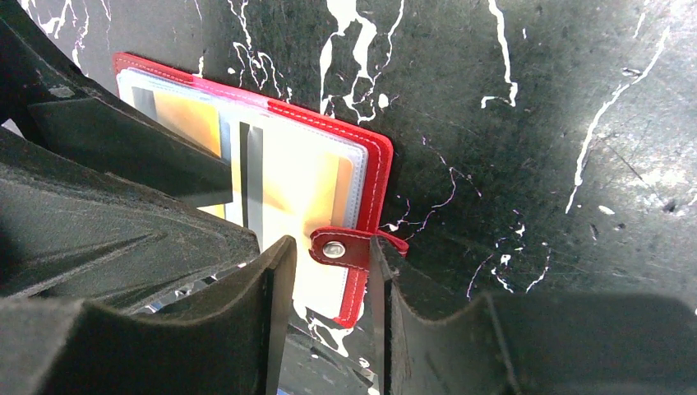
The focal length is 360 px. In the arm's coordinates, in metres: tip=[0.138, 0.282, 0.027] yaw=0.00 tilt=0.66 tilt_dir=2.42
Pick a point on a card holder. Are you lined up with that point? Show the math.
Card holder: pixel (337, 236)
Where the gripper would land if lowered vertically: (332, 241)
Error right in the picture ≈ 0.001 m
Error up in the picture ≈ 0.003 m
Picture right, in the arm's axes = (cos(yaw), sin(yaw)) = (cos(0.00), sin(0.00)) = (1.000, 0.000)
Picture up, in the arm's axes = (-sin(yaw), cos(yaw)) = (0.000, 1.000)
Move = error right × picture right + error up × picture up = 0.001 × (1.000, 0.000) + 0.003 × (0.000, 1.000) = (0.001, 0.003) m
Target = tip + move = (0.138, 0.282) + (0.001, 0.003) = (0.139, 0.285) m
Distance to move = √(0.001² + 0.003²) = 0.003 m
Lined up (within 0.02 m)? 0.003 < 0.02, so yes
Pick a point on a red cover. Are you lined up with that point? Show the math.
Red cover: pixel (376, 143)
Where the gripper would land if lowered vertically: (332, 241)
Error right in the picture ≈ 0.013 m
Error up in the picture ≈ 0.042 m
Picture right, in the arm's axes = (cos(yaw), sin(yaw)) = (cos(0.00), sin(0.00)) = (1.000, 0.000)
Picture up, in the arm's axes = (-sin(yaw), cos(yaw)) = (0.000, 1.000)
Move = error right × picture right + error up × picture up = 0.013 × (1.000, 0.000) + 0.042 × (0.000, 1.000) = (0.013, 0.042) m
Target = tip + move = (0.138, 0.282) + (0.013, 0.042) = (0.151, 0.324) m
Distance to move = √(0.013² + 0.042²) = 0.044 m
Lined up (within 0.02 m)? 0.044 ≥ 0.02, so no
